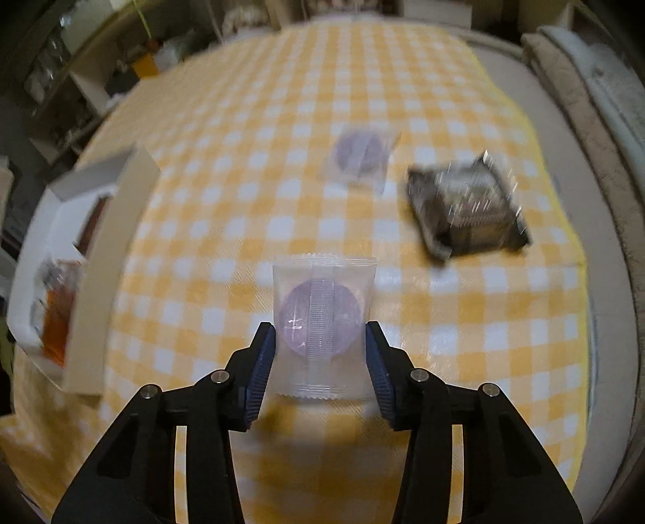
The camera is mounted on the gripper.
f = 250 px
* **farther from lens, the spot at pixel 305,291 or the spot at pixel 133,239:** the spot at pixel 133,239
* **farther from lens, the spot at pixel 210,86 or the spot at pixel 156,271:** the spot at pixel 210,86
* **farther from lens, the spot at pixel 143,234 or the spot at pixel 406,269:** the spot at pixel 143,234
